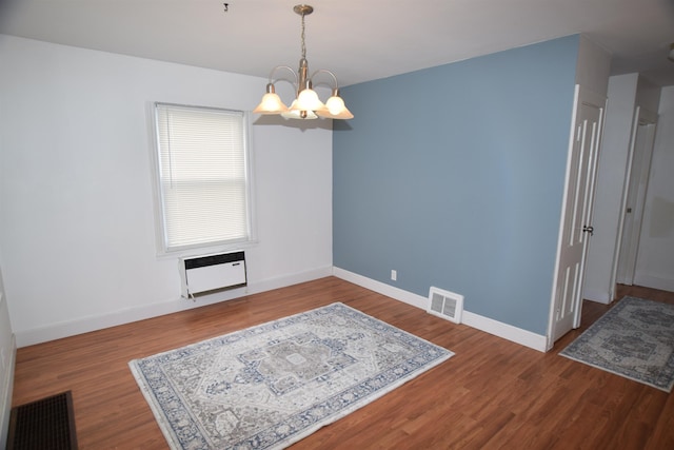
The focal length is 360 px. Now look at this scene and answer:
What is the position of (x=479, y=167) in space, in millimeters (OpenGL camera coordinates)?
(1348, 547, -3371)

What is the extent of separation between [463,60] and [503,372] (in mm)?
2769

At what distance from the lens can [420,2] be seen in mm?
2148

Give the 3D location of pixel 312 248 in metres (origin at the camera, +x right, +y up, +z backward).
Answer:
(-0.35, -0.32, -4.99)

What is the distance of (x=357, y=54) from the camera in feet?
10.6

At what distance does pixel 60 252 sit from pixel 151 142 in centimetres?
128

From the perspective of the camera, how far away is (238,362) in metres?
2.90

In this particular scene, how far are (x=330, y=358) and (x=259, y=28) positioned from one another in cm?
262

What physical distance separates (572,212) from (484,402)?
1.74m

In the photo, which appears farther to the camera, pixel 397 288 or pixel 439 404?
pixel 397 288

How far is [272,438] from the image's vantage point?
209cm

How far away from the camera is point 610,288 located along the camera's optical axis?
163 inches

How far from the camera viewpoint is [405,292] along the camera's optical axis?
13.8ft

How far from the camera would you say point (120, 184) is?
3.42m

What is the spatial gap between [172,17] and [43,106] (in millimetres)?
1518

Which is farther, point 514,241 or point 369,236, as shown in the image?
point 369,236

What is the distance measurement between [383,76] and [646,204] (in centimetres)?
383

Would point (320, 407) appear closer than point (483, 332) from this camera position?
Yes

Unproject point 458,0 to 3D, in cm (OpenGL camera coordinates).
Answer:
(72, 133, -211)

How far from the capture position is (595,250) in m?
4.20

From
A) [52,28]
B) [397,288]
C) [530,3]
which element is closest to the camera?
[530,3]

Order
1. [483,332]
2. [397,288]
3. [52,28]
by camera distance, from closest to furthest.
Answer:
[52,28]
[483,332]
[397,288]

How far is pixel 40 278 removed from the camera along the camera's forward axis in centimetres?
312
